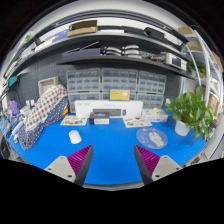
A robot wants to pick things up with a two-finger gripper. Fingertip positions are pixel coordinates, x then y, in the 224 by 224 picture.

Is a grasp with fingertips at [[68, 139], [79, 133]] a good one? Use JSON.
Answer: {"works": true}

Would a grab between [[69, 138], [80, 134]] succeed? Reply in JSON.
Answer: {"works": true}

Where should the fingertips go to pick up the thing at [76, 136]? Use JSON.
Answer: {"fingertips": [[68, 139], [81, 135]]}

